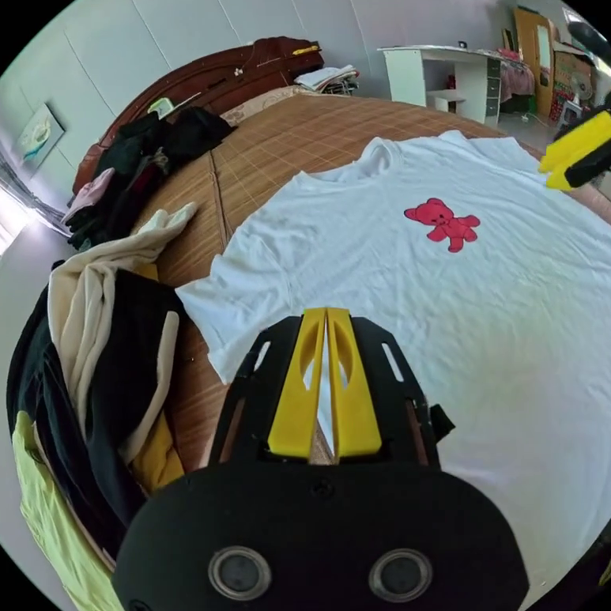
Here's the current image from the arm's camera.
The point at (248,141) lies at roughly 79 cm from the camera.
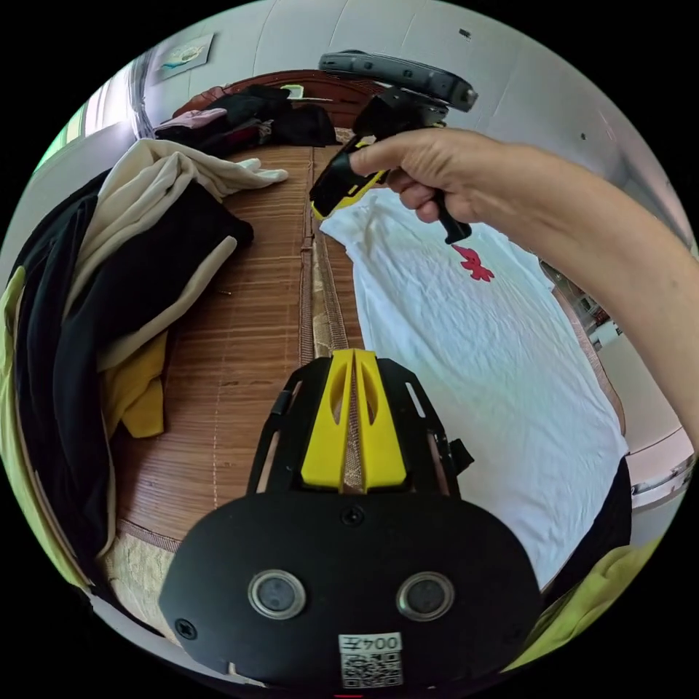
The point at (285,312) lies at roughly 21 cm from the camera.
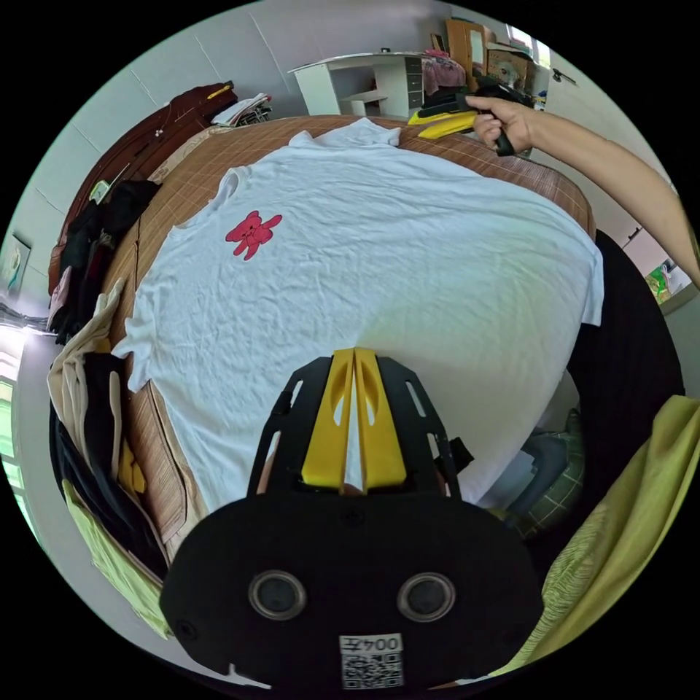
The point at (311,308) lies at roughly 22 cm from the camera.
